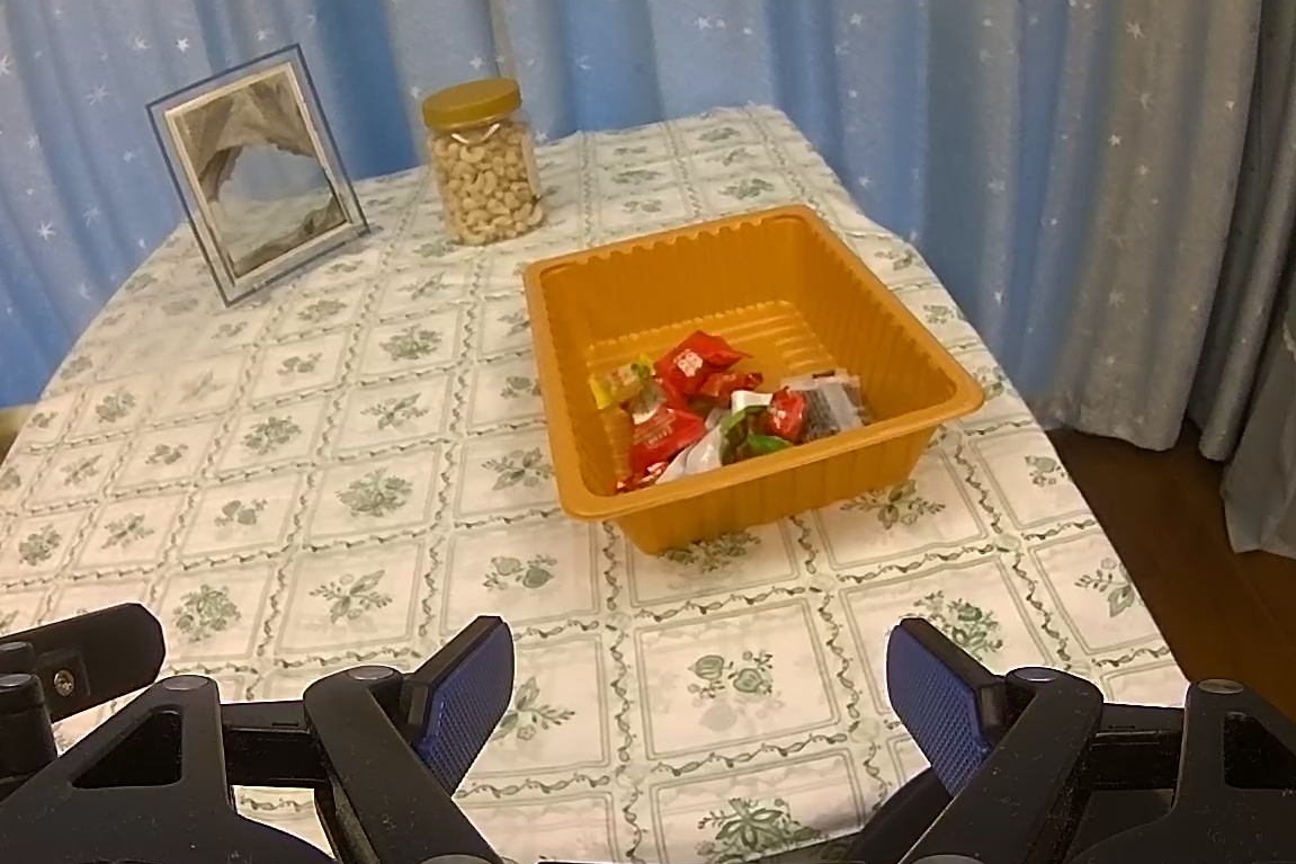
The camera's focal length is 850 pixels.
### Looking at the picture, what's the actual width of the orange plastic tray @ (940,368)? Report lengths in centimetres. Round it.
roughly 22 cm

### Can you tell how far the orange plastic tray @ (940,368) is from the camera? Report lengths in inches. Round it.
It's 17 in away.

